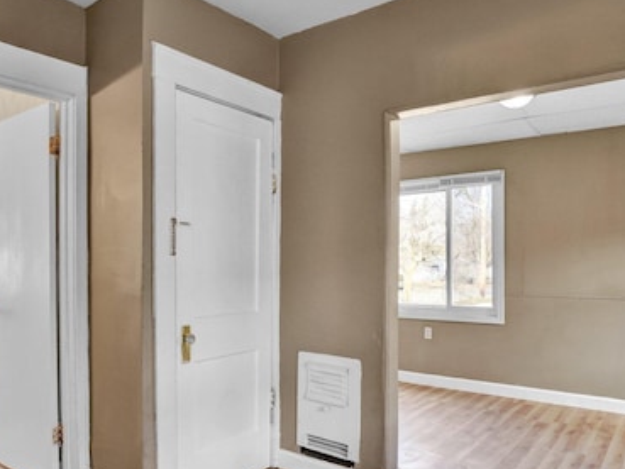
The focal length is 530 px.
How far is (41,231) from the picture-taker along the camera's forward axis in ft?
8.81

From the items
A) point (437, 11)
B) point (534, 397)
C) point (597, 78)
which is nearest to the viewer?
point (597, 78)

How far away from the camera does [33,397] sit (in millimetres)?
2704

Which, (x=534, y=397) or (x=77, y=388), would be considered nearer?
(x=77, y=388)

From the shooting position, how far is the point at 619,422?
13.6 ft

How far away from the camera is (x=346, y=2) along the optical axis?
282 centimetres

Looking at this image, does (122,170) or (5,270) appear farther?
(5,270)

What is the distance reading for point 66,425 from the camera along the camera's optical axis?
8.46 ft

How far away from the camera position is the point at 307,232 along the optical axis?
305 centimetres

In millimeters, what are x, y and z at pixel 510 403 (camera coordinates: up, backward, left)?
(-1487, -4644, -1717)

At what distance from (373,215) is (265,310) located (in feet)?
2.74

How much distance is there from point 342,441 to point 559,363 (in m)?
2.72

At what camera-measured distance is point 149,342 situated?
93.9 inches

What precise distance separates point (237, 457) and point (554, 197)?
3565mm

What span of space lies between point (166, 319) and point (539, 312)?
3.61m

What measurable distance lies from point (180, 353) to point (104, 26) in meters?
1.65

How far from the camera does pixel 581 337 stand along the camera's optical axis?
4.62 m

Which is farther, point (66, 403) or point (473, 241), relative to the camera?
point (473, 241)

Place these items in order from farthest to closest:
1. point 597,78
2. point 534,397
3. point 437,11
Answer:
point 534,397 → point 437,11 → point 597,78

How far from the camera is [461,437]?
3716 mm

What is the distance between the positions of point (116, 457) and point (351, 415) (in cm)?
122

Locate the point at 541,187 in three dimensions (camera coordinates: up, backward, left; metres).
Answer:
(0.41, -4.90, -2.02)

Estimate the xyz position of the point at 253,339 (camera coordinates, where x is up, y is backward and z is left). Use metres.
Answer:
(-0.60, -2.96, 0.34)
